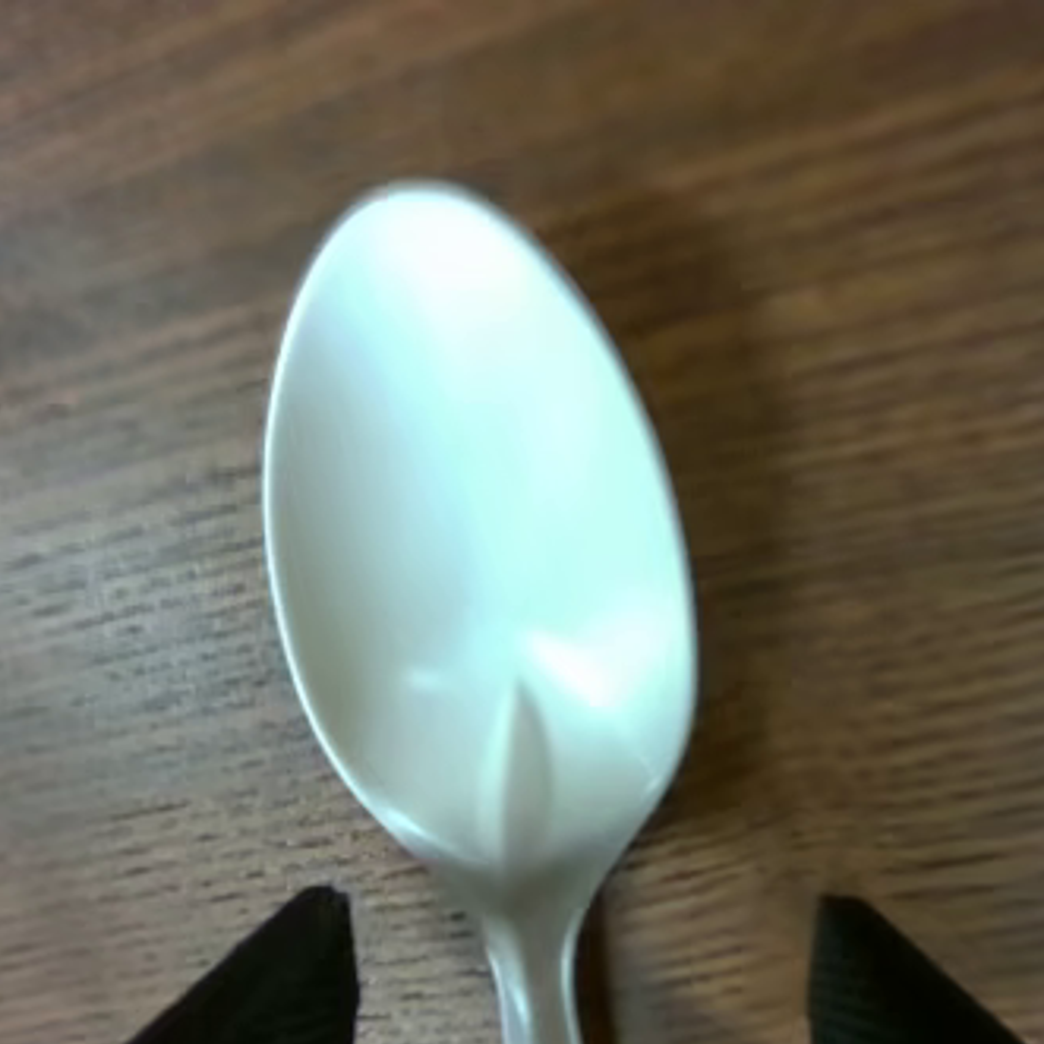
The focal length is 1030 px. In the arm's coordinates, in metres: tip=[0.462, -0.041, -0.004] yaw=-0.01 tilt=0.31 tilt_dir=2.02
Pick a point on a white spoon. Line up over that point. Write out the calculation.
White spoon: at (474, 531)
Going straight down, the gripper lands at: (579, 938)
Gap right in the picture ≈ -0.008 m
Gap up in the picture ≈ 0.038 m
Picture right, in the arm's axes = (cos(yaw), sin(yaw)) = (cos(-0.01), sin(-0.01)) = (1.000, -0.010)
Picture up, in the arm's axes = (-sin(yaw), cos(yaw)) = (0.010, 1.000)
Move = gap right · picture right + gap up · picture up = -0.008 · (1.000, -0.010) + 0.038 · (0.010, 1.000) = (-0.008, 0.038) m
Target = tip + move = (0.462, -0.041) + (-0.008, 0.038) = (0.454, -0.003) m
Length of the move = √((-0.008)² + 0.038²) = 0.039 m
Lined up already (within 0.02 m)? 0.039 ≥ 0.02, so no
